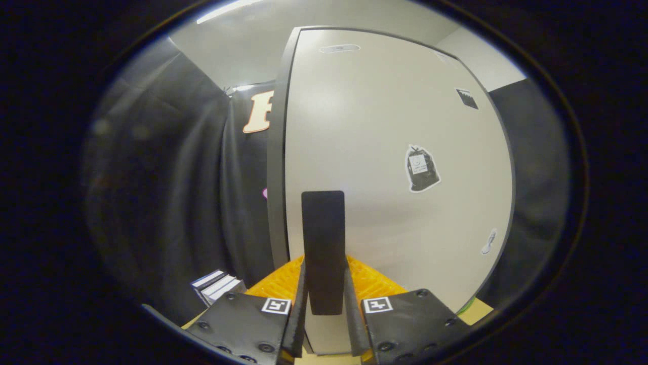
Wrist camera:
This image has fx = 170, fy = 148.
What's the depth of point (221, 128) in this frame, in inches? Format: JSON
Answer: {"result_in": 29.5}
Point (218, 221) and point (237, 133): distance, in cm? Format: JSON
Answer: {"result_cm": 55.4}
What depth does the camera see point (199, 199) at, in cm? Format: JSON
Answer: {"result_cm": 60.4}
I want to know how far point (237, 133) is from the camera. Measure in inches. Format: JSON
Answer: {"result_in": 30.2}
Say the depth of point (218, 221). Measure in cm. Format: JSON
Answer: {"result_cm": 72.3}
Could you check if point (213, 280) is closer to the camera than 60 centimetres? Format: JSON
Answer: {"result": true}
